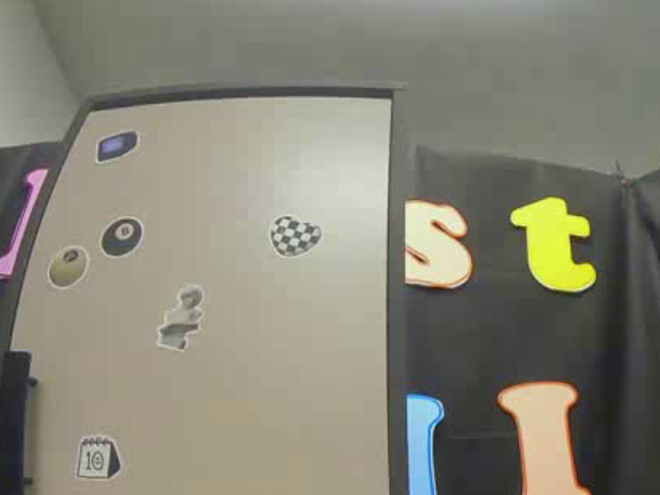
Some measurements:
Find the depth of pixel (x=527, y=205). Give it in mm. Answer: Approx. 1298 mm.
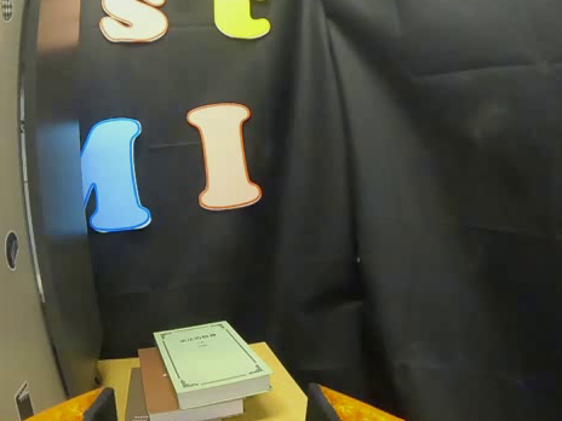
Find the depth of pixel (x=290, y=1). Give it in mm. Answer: Approx. 1036 mm.
